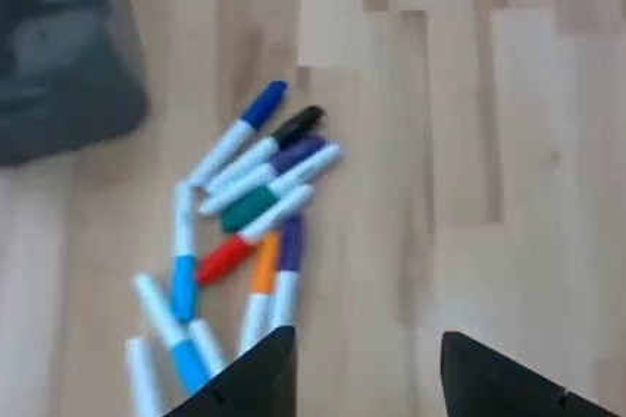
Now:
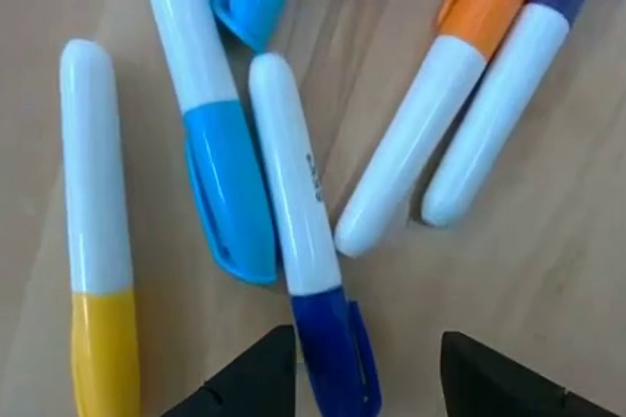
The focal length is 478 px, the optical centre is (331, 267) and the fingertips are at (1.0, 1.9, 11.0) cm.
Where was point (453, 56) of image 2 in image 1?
[258, 299]
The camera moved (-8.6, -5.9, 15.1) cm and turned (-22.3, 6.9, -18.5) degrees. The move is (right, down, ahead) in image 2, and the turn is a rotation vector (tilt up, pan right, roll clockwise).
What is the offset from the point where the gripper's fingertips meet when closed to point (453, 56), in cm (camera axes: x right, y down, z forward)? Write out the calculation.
Match in image 1: (258, 299)
Lens distortion: small
Without the rotation = (258, 299) rotated by (22.3, -6.9, 18.5) degrees = (216, 71)
Shift in x = 216 - 453 = -237 px
Pixels from centre = 216 - 331 = -115 px
Depth = (focal length * move right - pixels from centre * move ahead) / shift = (478 * (-8.6) - (-115) * 15.1) / (-237) = (-4110.8 - (-1736.5)) / (-237) = -2374.3 / (-237) = 10.0 cm
Right of the camera = (x - centre x) * depth / focal length = (453 - 331) * 10.0 / 478 = 2.6 cm
Down from the camera = (y - centre y) * depth / focal length = (56 - 267) * 10.0 / 478 = -4.4 cm
From the fingertips = (right, down, depth) - fingertips = (2.6, -4.4, 10.0) - (1.0, 1.9, 11.0) = (1.6, -6.3, -1.0) cm
Would closing now pinch that exact spot? no
